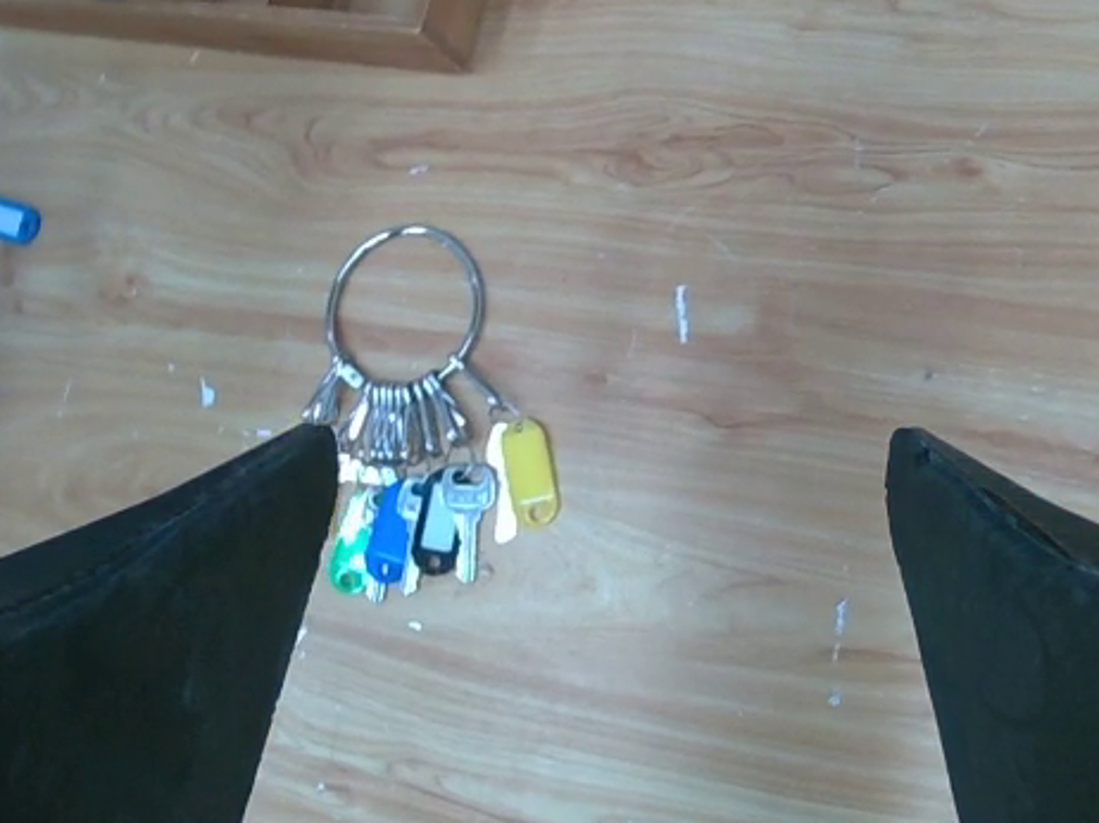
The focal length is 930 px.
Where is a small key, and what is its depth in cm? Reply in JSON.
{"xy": [467, 488], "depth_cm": 42.3}
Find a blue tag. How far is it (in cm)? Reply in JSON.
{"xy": [13, 222], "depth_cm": 52.5}
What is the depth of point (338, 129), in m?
0.479
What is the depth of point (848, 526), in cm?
37.7
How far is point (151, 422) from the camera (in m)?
0.481
